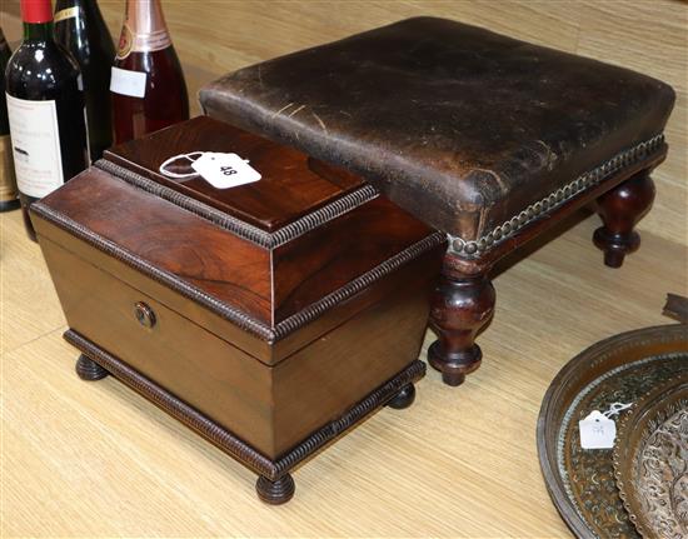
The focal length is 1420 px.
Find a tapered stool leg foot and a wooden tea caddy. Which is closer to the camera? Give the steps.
Tapered stool leg foot: at (459, 324), depth ≈ 116.8 cm
Wooden tea caddy: at (242, 294), depth ≈ 103.6 cm
Compare the depths: 103.6 < 116.8
Closer: wooden tea caddy
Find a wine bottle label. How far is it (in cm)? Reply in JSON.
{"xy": [35, 145], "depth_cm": 138.0}
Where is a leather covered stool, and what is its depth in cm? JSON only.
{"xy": [467, 145], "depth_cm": 114.4}
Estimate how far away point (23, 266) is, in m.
1.42
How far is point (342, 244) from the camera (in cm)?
108.3
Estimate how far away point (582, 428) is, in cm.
116.0
